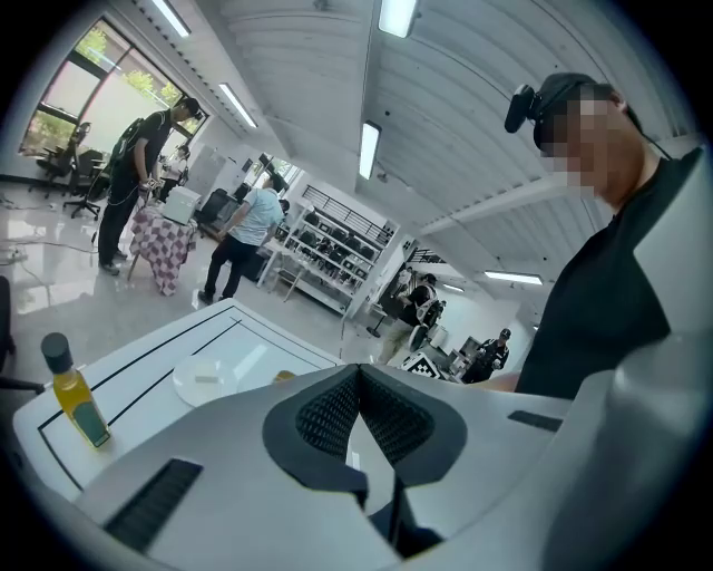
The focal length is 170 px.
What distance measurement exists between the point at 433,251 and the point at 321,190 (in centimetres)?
445.4

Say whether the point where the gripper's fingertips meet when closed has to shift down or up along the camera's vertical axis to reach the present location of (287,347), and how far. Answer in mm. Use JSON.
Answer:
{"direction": "down", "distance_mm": 201}

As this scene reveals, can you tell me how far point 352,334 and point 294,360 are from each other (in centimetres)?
296.0

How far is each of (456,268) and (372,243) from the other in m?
2.48

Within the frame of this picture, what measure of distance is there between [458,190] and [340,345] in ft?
10.12

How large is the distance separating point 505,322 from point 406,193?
4.44 m

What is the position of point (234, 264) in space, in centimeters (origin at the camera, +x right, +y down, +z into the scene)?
(-141.9, -20.7, 167.4)

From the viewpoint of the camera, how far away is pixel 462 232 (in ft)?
10.04

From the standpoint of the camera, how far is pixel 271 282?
293.5cm

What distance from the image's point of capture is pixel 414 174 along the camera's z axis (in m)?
2.39

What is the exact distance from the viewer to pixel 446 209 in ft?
9.12

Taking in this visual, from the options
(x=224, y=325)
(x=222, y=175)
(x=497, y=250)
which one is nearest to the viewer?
(x=224, y=325)

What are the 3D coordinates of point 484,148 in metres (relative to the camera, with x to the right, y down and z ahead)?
(1.319, -1.411, 1.241)

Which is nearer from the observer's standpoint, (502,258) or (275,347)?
(275,347)

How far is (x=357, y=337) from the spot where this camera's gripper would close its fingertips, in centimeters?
346.6

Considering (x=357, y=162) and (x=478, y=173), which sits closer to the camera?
(x=478, y=173)

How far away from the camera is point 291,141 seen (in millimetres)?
3093

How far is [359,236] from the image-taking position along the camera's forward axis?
152.39 inches

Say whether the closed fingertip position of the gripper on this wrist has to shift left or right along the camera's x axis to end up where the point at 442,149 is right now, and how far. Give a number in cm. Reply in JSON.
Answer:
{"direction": "right", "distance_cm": 102.2}

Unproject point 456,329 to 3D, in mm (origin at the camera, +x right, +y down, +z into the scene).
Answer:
(3406, 1627, 5293)

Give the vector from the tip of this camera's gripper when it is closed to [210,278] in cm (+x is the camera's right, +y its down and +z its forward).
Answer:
(-177.3, -10.9, 151.6)

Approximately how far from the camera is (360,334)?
366.4 cm

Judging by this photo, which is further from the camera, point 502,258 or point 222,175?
point 222,175

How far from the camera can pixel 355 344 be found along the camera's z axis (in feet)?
10.12

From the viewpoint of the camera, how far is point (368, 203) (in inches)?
156.99

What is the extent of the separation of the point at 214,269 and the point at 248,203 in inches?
35.25

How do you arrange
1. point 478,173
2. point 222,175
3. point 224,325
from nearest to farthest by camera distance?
point 224,325 < point 478,173 < point 222,175
